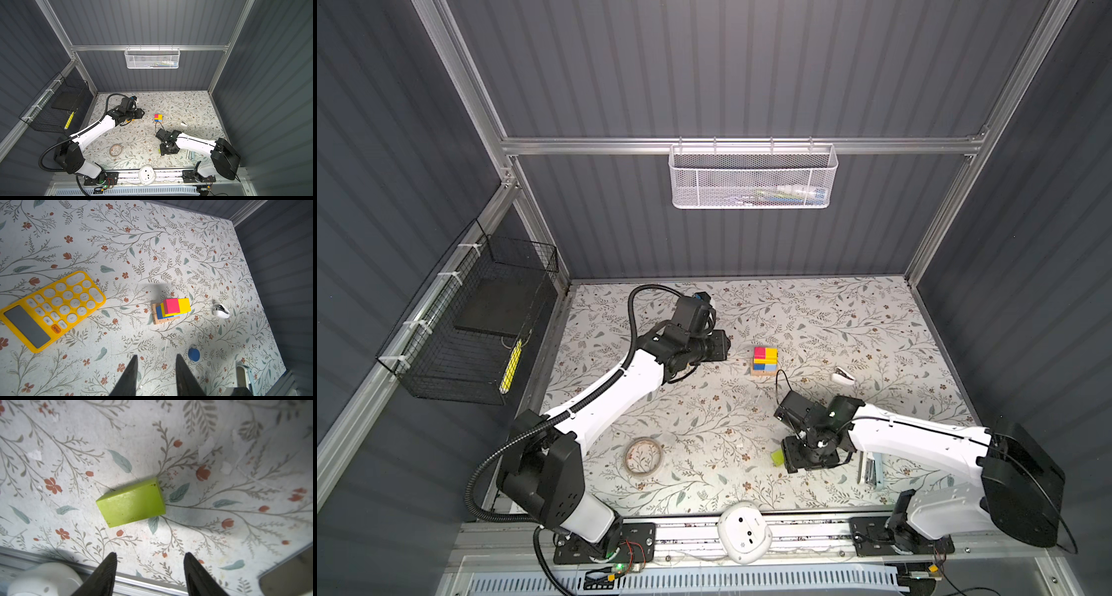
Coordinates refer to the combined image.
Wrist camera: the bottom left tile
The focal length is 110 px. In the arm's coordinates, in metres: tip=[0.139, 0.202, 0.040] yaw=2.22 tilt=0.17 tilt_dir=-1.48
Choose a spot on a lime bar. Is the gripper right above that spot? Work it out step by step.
Lime bar: at (131, 501)
Spot straight below the gripper: (153, 531)
Error right in the image ~ -0.018 m
Error up in the image ~ 0.041 m
Image right, in the arm's axes = (cos(yaw), sin(yaw)) = (cos(2.22), sin(2.22)) = (-0.605, 0.797)
Image up, in the arm's axes = (-sin(yaw), cos(yaw)) = (-0.797, -0.605)
Move = error right * image right + error up * image up = -0.018 * (-0.605, 0.797) + 0.041 * (-0.797, -0.605) = (-0.022, -0.039) m
New position = tip + move = (0.139, 0.202) + (-0.022, -0.039) = (0.117, 0.163) m
Length of the move = sqrt((-0.022)**2 + (-0.039)**2) = 0.045 m
Lined up (within 0.02 m)? 0.045 >= 0.02, so no
